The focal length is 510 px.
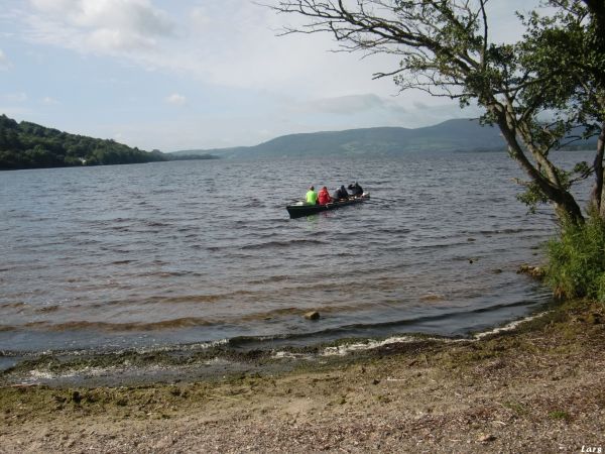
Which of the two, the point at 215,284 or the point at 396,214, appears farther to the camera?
the point at 396,214

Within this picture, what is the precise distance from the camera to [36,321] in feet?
41.7

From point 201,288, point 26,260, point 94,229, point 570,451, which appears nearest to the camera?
point 570,451

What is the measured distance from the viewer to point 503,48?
1039 cm

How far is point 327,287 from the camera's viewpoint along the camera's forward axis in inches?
607

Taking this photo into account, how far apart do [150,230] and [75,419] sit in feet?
73.6

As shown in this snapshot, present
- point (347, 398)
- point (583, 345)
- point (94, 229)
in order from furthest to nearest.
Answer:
point (94, 229) > point (583, 345) > point (347, 398)

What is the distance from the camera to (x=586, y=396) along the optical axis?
6.16 m

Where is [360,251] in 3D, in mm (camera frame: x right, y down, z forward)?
(2431, 1036, 21188)

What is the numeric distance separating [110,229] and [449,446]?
27.1 metres

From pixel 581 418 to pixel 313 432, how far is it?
2995 millimetres

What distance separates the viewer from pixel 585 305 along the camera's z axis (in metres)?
11.3

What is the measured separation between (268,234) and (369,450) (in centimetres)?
2119

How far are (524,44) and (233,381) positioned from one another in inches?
339

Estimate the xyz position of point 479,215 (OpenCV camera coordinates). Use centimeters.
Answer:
(1098, -72, 3136)

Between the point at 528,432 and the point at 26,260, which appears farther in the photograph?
the point at 26,260

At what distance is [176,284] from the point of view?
53.2ft

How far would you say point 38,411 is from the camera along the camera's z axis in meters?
7.20

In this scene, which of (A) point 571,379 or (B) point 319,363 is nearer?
(A) point 571,379

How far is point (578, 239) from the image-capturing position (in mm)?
11633

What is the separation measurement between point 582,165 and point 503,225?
14100mm

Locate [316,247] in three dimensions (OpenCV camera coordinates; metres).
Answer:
(0.60, 0.91, 22.31)

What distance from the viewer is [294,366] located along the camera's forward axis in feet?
31.0
